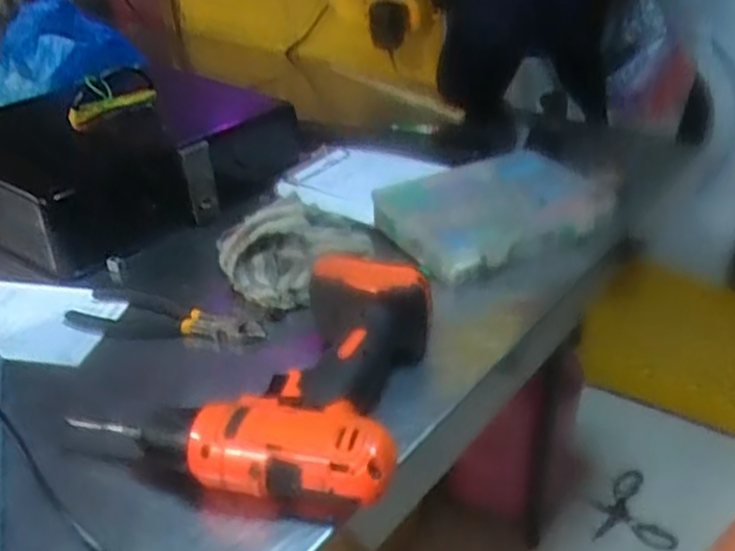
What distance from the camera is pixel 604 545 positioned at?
1246mm

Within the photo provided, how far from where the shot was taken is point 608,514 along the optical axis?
128.6 cm

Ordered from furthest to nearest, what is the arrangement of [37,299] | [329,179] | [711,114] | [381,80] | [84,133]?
[711,114], [381,80], [329,179], [84,133], [37,299]

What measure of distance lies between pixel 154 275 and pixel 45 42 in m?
0.357

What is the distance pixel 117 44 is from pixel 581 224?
1.835 ft

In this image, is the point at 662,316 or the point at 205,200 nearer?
the point at 205,200

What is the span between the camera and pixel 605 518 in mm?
1278

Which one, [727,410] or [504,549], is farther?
[727,410]

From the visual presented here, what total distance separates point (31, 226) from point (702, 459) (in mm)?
1264

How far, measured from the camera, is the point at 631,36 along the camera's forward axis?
124.4cm

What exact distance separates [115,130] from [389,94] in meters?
0.461

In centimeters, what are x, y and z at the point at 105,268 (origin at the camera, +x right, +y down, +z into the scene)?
(-22.2, -0.6, 64.2)

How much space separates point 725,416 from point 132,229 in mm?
1455

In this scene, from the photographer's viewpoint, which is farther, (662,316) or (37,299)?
(662,316)

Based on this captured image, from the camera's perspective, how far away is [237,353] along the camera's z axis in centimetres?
55.1

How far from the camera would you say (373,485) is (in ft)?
1.269

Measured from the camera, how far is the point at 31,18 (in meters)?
0.846

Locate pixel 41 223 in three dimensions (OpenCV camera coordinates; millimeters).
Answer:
(-260, -41, 606)

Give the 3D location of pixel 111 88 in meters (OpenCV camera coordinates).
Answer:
(-0.244, -0.179, 0.727)

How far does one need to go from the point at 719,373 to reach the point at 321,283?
4.628ft

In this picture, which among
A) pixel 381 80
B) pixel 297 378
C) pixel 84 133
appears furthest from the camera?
pixel 381 80

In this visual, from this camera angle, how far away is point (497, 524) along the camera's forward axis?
1234 mm

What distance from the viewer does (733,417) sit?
1.611 meters
